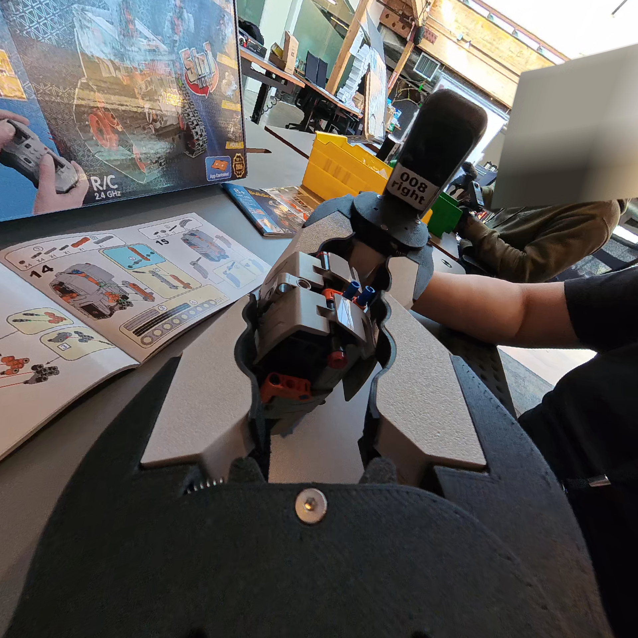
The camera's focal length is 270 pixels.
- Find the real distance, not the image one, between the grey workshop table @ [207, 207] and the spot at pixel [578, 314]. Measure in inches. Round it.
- About 19 inches.
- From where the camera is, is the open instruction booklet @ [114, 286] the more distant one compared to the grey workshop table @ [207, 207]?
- no
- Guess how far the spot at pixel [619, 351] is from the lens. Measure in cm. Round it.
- Roughly 30 centimetres from the viewpoint.
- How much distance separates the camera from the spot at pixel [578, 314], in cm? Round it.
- 34 centimetres, roughly.
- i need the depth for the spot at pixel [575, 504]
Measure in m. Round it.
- It's about 0.24 metres away.
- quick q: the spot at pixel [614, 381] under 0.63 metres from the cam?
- yes
